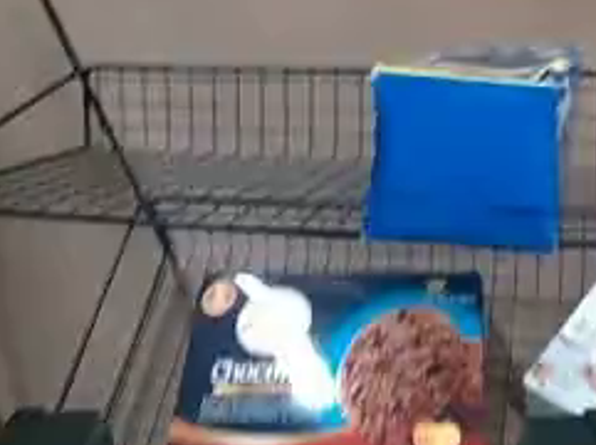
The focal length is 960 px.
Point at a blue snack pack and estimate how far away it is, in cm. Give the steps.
Location: (466, 174)
Edges: (377, 136), (559, 150)
Span in pixels = √((559 − 377)² + (150 − 136)²) = 183 px
Actual span ≈ 5.4 cm
Distance from the camera = focal length × actual span ÷ span in pixels = 960 × 5.4 ÷ 183 = 28.3 cm
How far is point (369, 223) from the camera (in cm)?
29.3
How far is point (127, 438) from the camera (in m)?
0.539
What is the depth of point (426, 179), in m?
0.287
